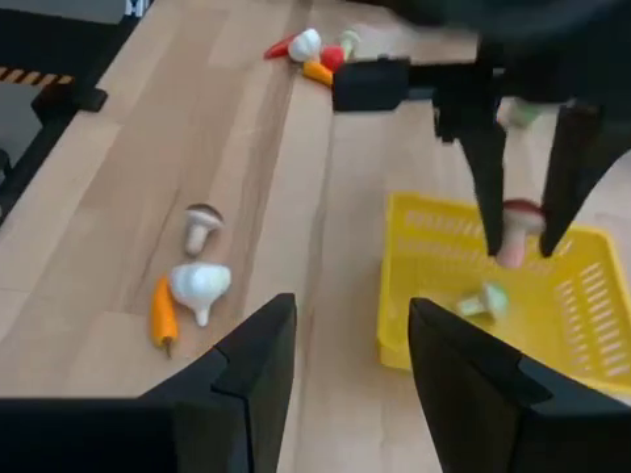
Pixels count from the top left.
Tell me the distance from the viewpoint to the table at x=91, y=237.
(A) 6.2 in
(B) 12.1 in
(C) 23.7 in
(B) 12.1 in
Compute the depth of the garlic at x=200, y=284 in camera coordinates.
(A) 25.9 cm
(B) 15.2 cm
(A) 25.9 cm
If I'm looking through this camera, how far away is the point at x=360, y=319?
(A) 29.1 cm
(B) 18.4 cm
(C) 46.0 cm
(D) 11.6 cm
(A) 29.1 cm
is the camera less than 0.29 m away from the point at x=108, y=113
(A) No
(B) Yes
(A) No
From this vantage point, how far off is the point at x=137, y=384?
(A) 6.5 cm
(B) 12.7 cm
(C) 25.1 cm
(C) 25.1 cm
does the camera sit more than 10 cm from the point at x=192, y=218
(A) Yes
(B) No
(A) Yes
